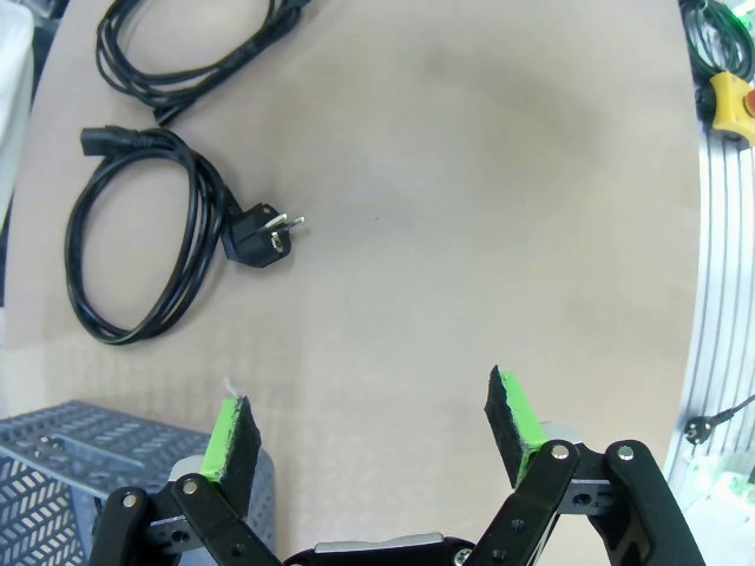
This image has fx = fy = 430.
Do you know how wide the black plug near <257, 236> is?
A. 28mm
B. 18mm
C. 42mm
C

